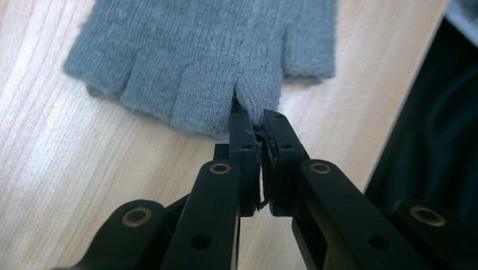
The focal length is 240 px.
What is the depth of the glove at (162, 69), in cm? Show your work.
Real size ≈ 13.3 cm
Endpoints: (63, 69), (334, 69)
Size in pixels = 334 − 63 = 271 px
Depth = focal length × real size ÷ size in pixels = 240 × 13.3 ÷ 271 = 11.8 cm
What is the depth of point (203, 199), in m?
0.063
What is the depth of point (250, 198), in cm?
8.3
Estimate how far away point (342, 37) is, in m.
0.142
